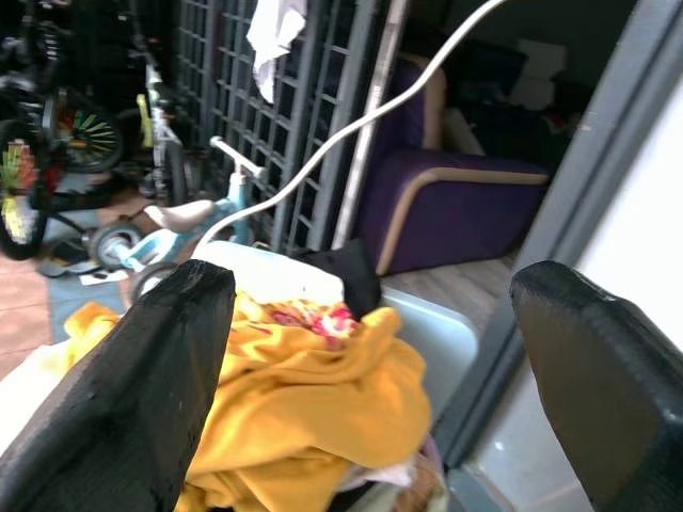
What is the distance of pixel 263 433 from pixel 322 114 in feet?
4.016

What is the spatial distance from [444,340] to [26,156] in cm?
148.8

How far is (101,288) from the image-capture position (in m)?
1.369

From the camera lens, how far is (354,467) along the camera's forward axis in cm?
26.3

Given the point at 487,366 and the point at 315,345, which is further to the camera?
the point at 487,366

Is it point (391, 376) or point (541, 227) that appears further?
point (541, 227)

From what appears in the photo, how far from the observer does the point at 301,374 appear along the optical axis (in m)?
0.276

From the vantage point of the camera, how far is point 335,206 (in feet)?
4.654

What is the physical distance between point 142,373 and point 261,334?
231mm

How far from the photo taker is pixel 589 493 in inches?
3.09

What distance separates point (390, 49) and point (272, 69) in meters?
0.426

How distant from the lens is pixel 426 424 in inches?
13.32

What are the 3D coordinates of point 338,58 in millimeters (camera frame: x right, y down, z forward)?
(-16, -545, 1227)

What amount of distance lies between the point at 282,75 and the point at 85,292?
0.919 m

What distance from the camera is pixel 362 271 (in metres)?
0.524

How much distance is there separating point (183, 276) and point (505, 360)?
2.837 ft

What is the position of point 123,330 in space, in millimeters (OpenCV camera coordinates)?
(-34, 12, 67)

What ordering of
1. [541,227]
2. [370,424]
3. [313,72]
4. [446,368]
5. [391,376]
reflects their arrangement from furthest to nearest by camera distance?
[313,72]
[541,227]
[446,368]
[391,376]
[370,424]

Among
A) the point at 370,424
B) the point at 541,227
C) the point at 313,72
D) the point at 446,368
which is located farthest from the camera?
the point at 313,72

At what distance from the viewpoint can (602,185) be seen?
0.680 metres

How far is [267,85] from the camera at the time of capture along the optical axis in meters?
1.490

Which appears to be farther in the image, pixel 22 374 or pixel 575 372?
pixel 22 374

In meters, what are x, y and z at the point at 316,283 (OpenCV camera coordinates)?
(-0.032, 0.036, 0.502)
